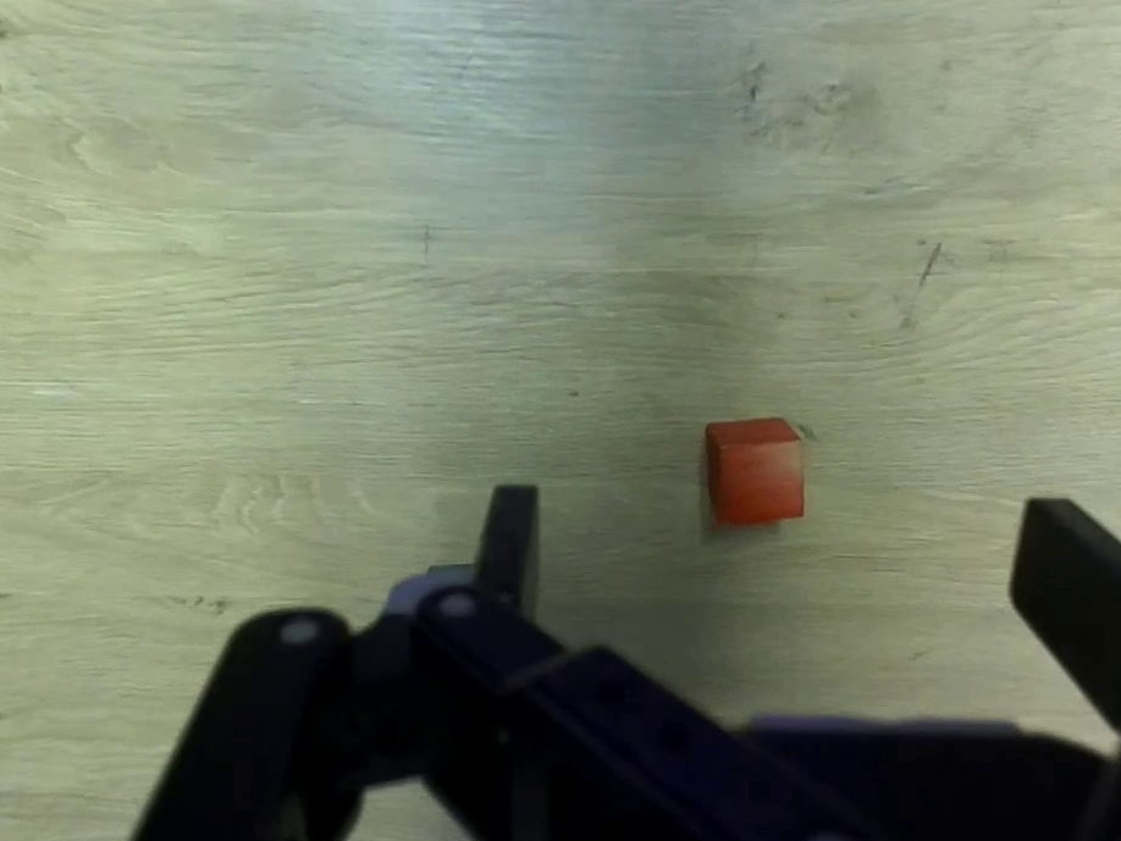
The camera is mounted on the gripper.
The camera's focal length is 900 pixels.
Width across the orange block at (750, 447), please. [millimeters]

44 millimeters

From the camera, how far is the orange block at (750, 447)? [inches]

16.8 inches

